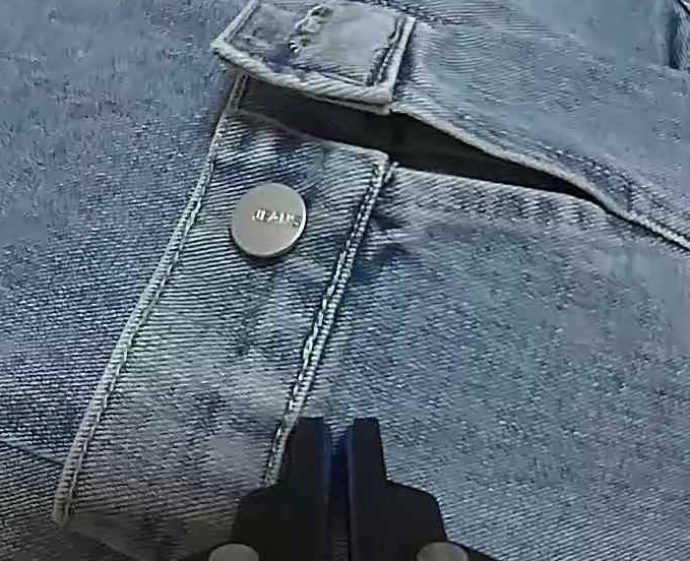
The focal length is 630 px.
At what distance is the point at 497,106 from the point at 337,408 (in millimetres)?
73

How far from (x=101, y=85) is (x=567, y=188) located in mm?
110

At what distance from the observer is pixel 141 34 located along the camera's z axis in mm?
140

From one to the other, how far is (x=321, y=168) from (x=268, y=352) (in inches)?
1.53

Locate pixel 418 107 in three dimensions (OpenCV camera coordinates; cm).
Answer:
(1.5, -3.6, 12.6)

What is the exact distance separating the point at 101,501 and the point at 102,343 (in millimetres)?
30

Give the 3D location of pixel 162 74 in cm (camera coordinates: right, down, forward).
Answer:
(-4.3, -4.8, 13.6)

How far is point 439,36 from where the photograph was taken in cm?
13.7

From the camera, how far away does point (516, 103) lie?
0.431 ft

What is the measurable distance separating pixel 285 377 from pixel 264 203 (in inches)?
1.35

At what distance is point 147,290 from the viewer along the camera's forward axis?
0.12 metres

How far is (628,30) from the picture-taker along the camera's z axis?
15.4 cm

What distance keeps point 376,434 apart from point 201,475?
3.2cm

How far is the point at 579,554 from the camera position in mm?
106

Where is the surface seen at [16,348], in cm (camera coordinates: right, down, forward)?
(-6.6, 1.4, 11.3)

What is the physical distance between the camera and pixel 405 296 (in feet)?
0.40

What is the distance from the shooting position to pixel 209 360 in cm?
11.3

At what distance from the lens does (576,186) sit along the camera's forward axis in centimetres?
12.8
